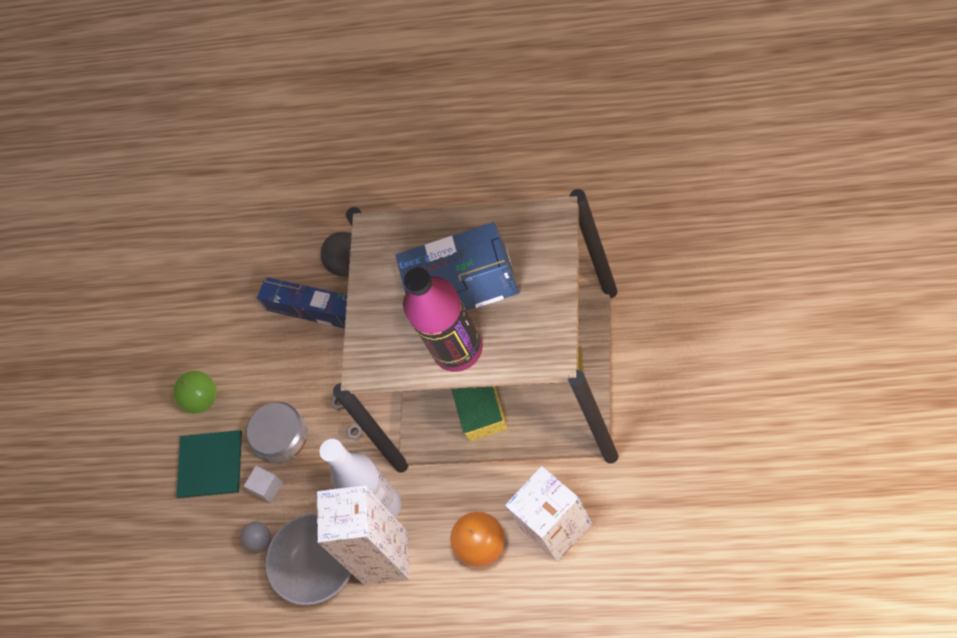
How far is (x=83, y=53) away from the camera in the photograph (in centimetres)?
268.8

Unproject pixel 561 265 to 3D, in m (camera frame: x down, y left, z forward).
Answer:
(-0.067, -0.104, 1.997)

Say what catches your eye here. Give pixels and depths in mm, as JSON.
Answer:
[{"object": "tile", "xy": [209, 464], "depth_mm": 2312}, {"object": "bowl", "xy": [303, 563], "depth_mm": 2220}]

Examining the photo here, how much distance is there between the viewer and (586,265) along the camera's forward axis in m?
2.317

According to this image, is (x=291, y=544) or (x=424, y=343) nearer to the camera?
(x=424, y=343)

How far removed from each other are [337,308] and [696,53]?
0.669m

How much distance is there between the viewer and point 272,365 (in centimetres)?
236.4

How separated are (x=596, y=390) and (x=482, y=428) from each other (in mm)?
168

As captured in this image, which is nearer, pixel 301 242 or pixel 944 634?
pixel 944 634

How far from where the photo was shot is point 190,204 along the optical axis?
2513 millimetres

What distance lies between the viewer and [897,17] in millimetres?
2371

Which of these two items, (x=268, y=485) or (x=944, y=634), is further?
(x=268, y=485)

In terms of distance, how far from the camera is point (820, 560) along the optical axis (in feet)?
6.784

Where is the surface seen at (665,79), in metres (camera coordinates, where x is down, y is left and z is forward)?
(-0.363, -0.283, 2.416)

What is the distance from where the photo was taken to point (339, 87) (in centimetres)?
254.3

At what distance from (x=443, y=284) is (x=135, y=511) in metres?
0.731

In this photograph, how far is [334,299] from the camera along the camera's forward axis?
2330 millimetres

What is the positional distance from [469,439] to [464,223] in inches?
13.15
